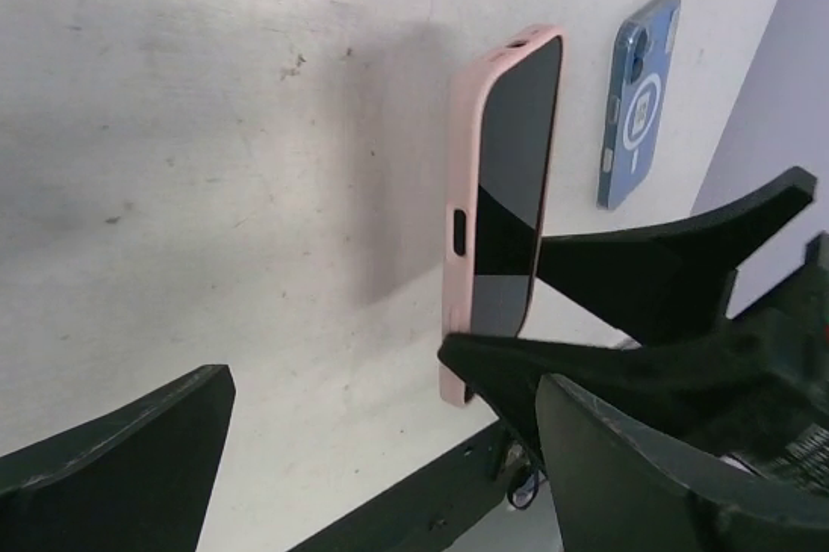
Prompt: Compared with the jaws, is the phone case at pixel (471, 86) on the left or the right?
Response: Right

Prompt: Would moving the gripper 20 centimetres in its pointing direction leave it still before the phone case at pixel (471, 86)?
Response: Nope

